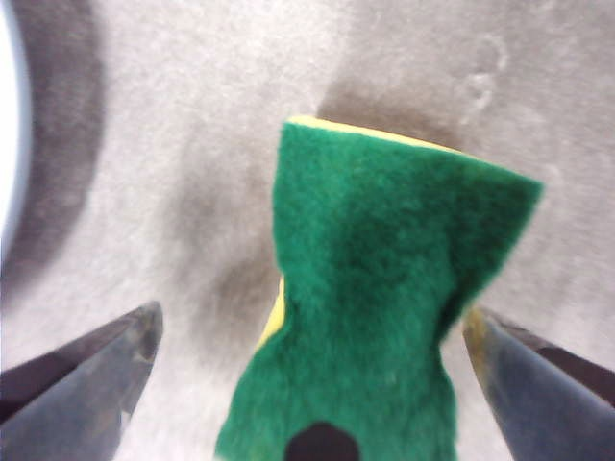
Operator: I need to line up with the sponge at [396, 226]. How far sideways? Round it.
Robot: Right by 2 centimeters
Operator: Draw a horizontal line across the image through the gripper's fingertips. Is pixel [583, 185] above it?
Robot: Yes
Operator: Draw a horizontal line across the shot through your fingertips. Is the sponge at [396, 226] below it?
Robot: No
